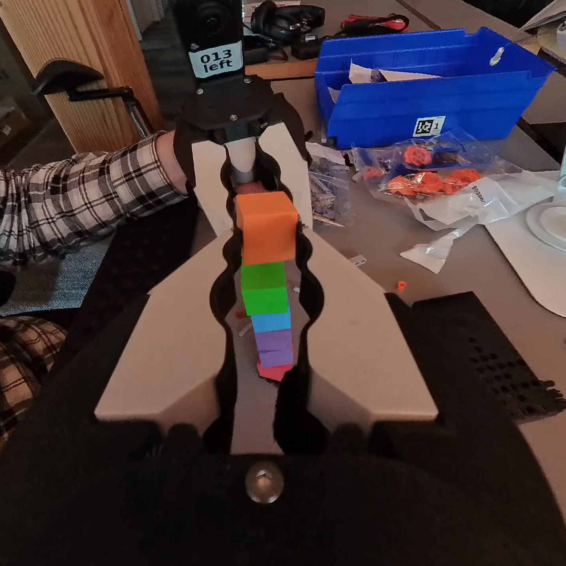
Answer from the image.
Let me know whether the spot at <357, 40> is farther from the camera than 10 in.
yes
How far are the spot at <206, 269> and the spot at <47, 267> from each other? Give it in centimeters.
approximately 160.9 cm
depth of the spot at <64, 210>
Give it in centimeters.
approximately 35.1 cm
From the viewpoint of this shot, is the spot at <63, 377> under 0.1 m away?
yes
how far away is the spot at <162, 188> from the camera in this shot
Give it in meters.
approximately 0.346 m
